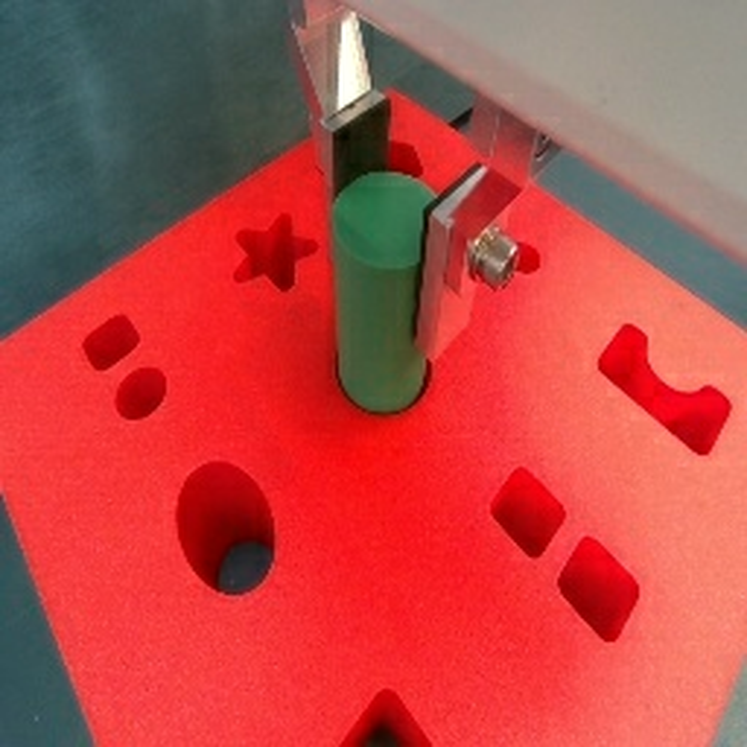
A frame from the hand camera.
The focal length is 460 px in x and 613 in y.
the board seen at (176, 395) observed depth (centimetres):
16.3
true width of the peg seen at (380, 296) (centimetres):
2.4
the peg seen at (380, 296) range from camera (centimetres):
12.6
